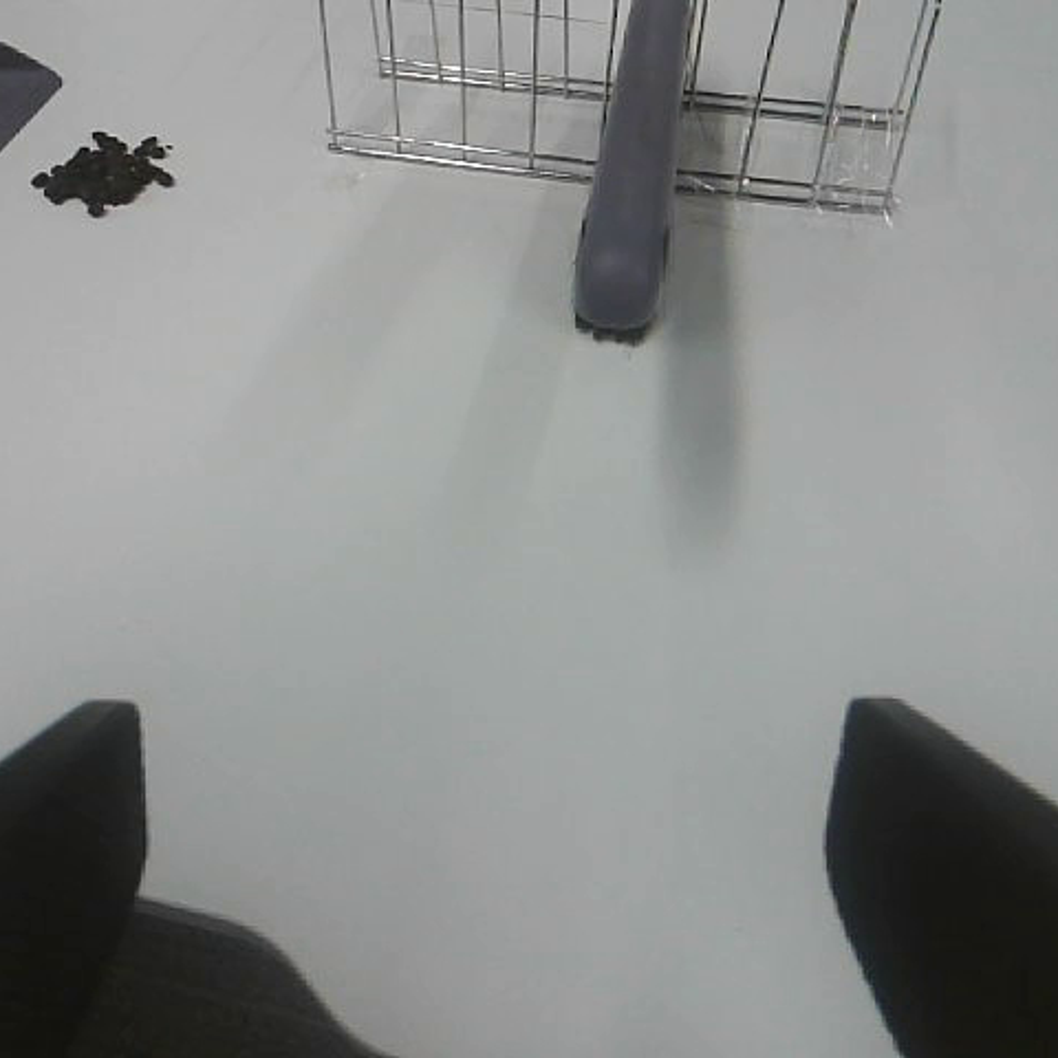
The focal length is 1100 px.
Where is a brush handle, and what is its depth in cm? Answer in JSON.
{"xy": [631, 201], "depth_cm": 45.7}
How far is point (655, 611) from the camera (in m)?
0.404
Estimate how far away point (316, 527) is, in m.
0.431
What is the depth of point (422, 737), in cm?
37.3
